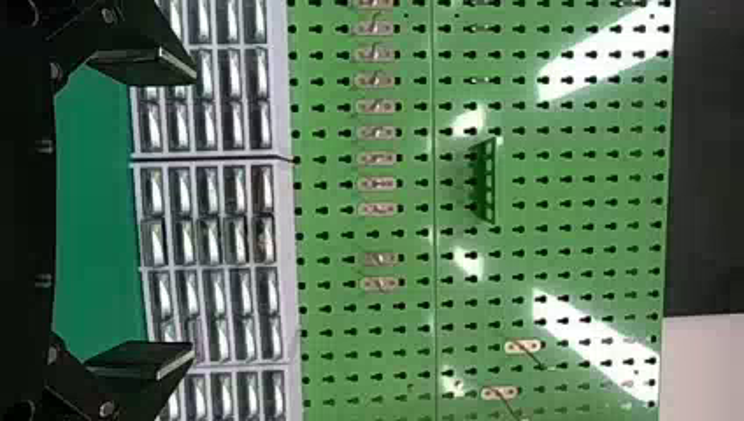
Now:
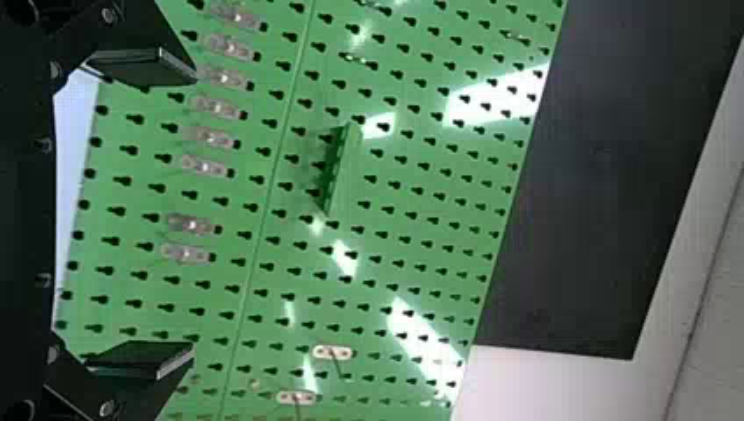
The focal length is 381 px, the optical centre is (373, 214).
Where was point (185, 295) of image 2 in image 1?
[387, 318]
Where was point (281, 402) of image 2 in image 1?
[487, 399]
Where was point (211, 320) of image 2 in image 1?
[412, 335]
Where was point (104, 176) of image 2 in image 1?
[309, 236]
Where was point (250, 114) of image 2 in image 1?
[404, 156]
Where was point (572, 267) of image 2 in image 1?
out of view
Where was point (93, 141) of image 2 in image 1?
[295, 211]
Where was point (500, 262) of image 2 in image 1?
[673, 225]
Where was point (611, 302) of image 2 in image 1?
out of view
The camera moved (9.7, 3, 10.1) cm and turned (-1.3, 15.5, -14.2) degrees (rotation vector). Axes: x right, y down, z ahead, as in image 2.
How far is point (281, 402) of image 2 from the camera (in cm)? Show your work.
Same point in image 1: (487, 399)
Lens distortion: small
With the camera's turn undone = (487, 399) rotated by (1.3, -15.5, 14.2) degrees = (336, 393)
Disparity in x = 336 - 281 = 55 px
Pixels from centre = 336 - 373 = -37 px
Depth = (focal length * move right - pixels from centre * move ahead) / disparity = (381 * 9.7 - (-37) * 10.1) / 55 = (3695.7 - (-373.7)) / 55 = 4069.4 / 55 = 74.0 cm
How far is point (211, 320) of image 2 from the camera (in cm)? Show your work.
Same point in image 1: (412, 335)
Lens distortion: small
With the camera's turn undone = (412, 335) rotated by (1.3, -15.5, 14.2) degrees = (279, 321)
Disparity in x = 279 - 211 = 68 px
Pixels from centre = 279 - 373 = -94 px
Depth = (focal length * move right - pixels from centre * move ahead) / disparity = (381 * 9.7 - (-94) * 10.1) / 68 = (3695.7 - (-949.4)) / 68 = 4645.1 / 68 = 68.3 cm
